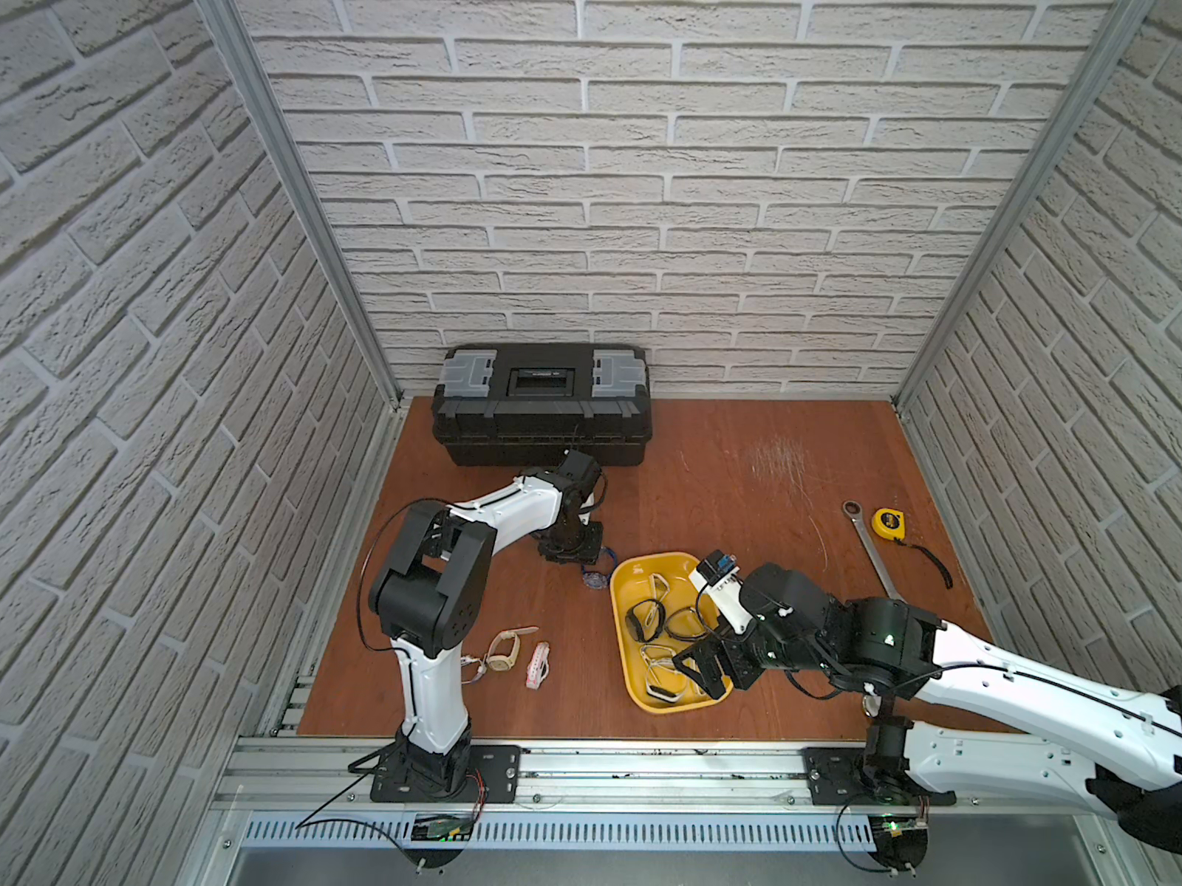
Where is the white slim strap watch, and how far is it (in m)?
(660, 588), 0.911 m
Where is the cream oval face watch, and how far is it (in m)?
(654, 691), 0.814 m
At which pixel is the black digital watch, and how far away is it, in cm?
(644, 619), 88.6 cm
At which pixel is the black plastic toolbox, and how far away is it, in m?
(493, 404), 0.977 m
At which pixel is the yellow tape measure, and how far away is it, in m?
(889, 524), 0.996 m
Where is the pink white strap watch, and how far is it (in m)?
(537, 670), 0.816 m
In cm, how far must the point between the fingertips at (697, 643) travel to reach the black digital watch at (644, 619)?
19.3
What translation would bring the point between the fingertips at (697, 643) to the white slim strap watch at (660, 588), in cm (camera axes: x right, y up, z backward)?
-3.4, 2.0, -20.5
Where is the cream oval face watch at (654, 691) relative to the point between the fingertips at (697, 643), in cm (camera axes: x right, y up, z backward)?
-5.1, -11.3, -10.9
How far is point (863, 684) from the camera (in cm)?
48.7
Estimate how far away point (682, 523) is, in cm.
102.8
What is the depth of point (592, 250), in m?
0.995
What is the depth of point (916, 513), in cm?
104.2
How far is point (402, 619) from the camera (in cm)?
51.7
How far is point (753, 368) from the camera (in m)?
1.215
